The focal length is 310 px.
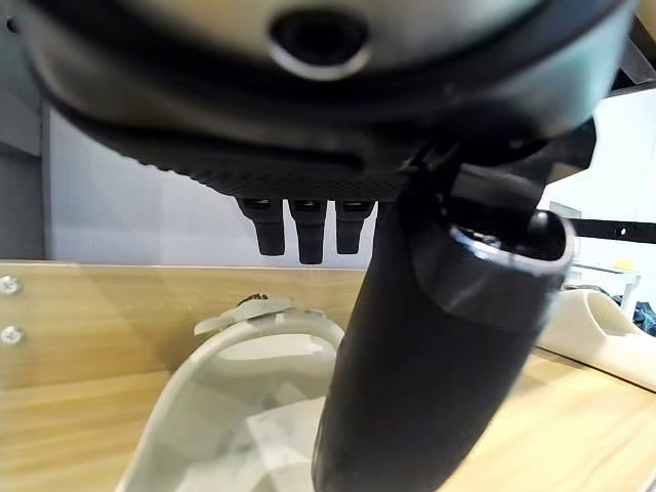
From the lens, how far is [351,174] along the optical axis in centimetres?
6.5

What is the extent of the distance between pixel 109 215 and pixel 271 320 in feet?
0.548

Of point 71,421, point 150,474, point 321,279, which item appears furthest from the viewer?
point 321,279

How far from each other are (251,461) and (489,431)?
0.143 metres

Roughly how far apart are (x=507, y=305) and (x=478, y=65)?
0.124 feet

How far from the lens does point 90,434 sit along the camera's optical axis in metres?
0.153

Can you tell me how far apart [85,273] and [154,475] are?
4.99 inches

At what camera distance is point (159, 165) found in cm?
6.2

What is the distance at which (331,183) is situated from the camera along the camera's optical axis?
0.072m

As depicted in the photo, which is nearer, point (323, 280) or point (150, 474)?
point (150, 474)

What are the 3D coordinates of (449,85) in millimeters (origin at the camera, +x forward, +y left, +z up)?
(47, -16, 26)

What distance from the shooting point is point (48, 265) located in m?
0.179

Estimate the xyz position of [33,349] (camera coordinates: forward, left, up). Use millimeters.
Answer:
(177, 179, -52)

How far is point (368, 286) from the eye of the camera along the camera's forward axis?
66 mm

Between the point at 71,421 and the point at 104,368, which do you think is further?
the point at 104,368

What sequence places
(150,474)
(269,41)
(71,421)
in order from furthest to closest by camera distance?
(71,421), (150,474), (269,41)

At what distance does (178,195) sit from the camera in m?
0.248

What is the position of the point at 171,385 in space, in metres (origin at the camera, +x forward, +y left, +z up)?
(0.138, 0.076, -0.056)

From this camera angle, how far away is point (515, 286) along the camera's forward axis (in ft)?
0.169

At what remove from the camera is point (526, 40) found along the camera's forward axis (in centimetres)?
4.2

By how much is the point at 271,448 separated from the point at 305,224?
0.104m

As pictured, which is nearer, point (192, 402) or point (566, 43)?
point (566, 43)

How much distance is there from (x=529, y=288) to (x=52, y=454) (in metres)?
0.202
